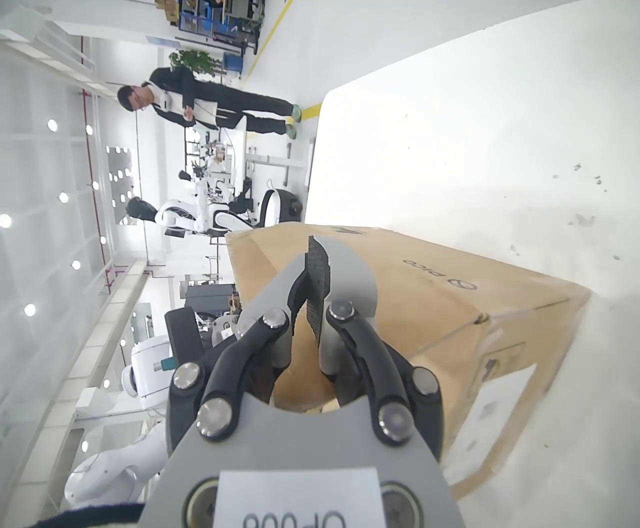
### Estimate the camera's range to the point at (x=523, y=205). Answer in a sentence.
Along the camera's viewing axis, the point at (x=523, y=205) is 22.8cm out.

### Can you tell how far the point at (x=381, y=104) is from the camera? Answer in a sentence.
The camera sees the point at (x=381, y=104) at a depth of 42.4cm.

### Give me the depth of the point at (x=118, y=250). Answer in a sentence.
From the viewpoint of this photo, the point at (x=118, y=250) is 582.3cm away.

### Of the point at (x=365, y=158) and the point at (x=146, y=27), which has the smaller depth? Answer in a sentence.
Comparing the point at (x=365, y=158) and the point at (x=146, y=27), the smaller distance from the camera belongs to the point at (x=365, y=158).

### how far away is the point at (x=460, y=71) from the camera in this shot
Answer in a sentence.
The distance between the lens and the point at (x=460, y=71) is 27.9cm.

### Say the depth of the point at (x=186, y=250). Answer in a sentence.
In this image, the depth of the point at (x=186, y=250) is roughly 619.3cm.

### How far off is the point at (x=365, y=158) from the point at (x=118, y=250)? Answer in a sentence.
The distance of the point at (x=118, y=250) from the point at (x=365, y=158) is about 721.7cm.

